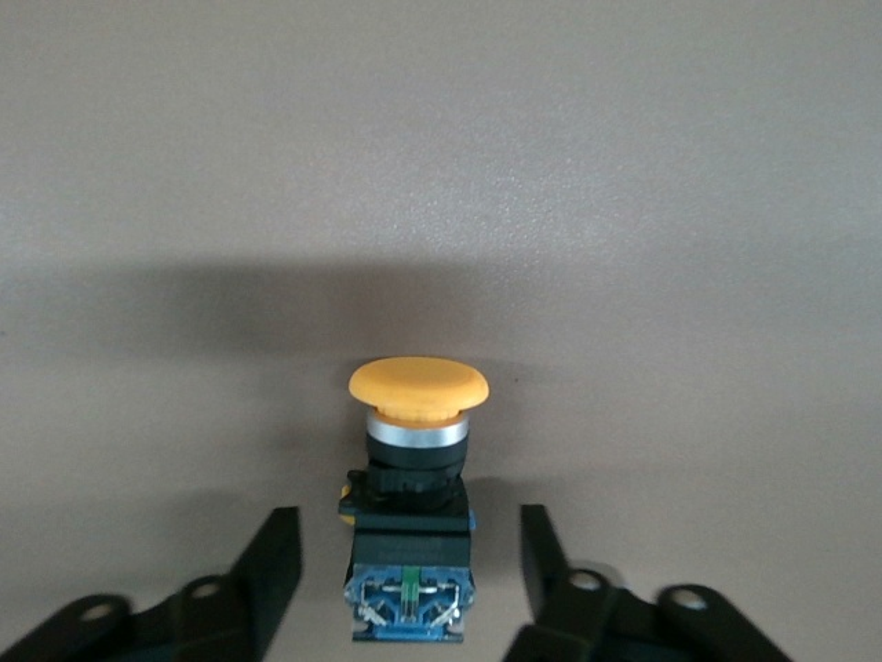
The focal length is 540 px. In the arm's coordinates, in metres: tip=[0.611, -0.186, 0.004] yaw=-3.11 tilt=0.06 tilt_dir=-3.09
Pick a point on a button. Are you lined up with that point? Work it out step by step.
Button: pixel (411, 512)
Going straight down, the gripper lands at: (409, 527)
Error right in the picture ≈ 0.001 m
Error up in the picture ≈ 0.016 m
Picture right, in the arm's axes = (cos(yaw), sin(yaw)) = (cos(-3.11), sin(-3.11)) = (-1.000, -0.032)
Picture up, in the arm's axes = (-sin(yaw), cos(yaw)) = (0.032, -1.000)
Move = error right * picture right + error up * picture up = 0.001 * (-1.000, -0.032) + 0.016 * (0.032, -1.000) = (0.000, -0.016) m
New position = tip + move = (0.611, -0.186) + (0.000, -0.016) = (0.611, -0.202) m
Distance to move = sqrt(0.000^2 + (-0.016)^2) = 0.016 m
Lined up (within 0.02 m)? 0.016 < 0.02, so yes
